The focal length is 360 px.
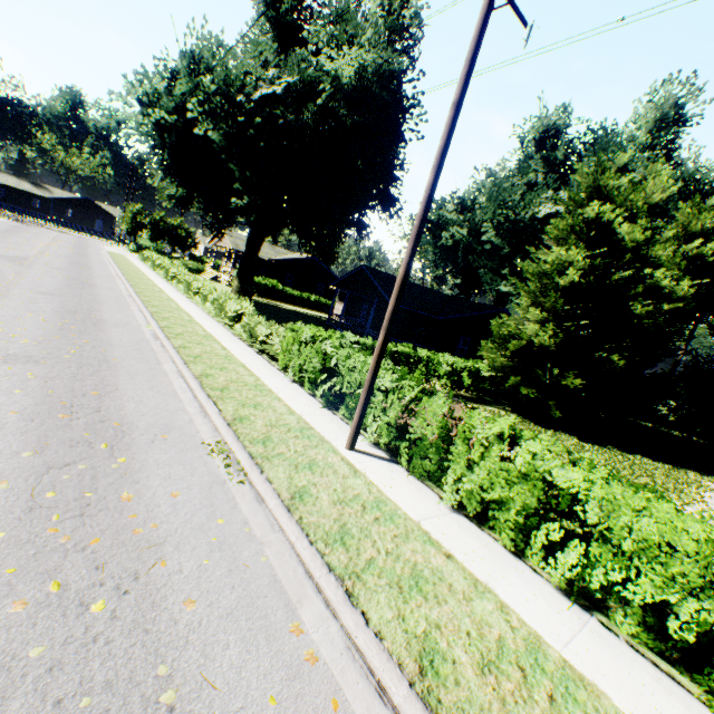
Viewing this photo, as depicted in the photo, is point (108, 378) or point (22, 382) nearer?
point (22, 382)

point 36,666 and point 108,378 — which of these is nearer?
point 36,666

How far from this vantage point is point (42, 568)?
3295 millimetres

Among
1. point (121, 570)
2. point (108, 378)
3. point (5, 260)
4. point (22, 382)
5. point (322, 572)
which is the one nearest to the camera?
point (121, 570)

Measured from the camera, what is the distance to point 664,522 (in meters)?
4.63

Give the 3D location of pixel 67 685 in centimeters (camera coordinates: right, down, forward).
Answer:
(-206, 233, 254)

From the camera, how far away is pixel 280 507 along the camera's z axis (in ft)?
16.5

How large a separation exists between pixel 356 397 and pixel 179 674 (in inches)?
251

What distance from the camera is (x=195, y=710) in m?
2.62

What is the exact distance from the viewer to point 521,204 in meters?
28.2

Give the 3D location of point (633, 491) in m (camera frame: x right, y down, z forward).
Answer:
(3.94, 1.92, 5.10)

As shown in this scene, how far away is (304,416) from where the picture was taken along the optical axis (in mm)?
8656

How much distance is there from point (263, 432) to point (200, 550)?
3.21m

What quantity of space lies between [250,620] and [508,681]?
2.55 m

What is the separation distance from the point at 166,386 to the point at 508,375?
1449cm

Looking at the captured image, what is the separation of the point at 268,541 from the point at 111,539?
5.56 ft

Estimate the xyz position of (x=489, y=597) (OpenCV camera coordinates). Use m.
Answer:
(1.66, 3.02, 4.49)

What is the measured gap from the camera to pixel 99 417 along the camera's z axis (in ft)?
20.0

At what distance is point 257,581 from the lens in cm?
385

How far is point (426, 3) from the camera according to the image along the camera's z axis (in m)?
19.8

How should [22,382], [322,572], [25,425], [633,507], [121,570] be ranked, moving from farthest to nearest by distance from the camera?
[22,382] → [25,425] → [633,507] → [322,572] → [121,570]

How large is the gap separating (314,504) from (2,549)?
334cm

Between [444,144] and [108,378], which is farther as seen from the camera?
[108,378]
